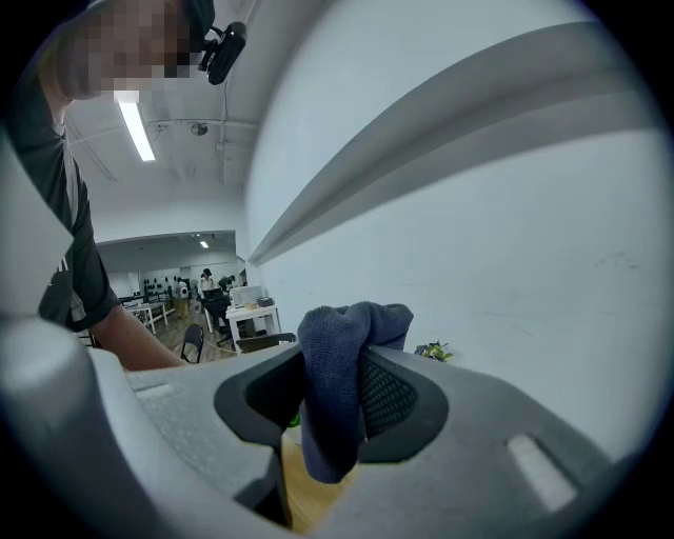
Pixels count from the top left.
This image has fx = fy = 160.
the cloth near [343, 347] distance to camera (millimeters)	84
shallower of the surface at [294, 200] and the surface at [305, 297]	surface at [294, 200]
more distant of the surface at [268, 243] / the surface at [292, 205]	surface at [268, 243]
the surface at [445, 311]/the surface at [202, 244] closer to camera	surface at [445, 311]
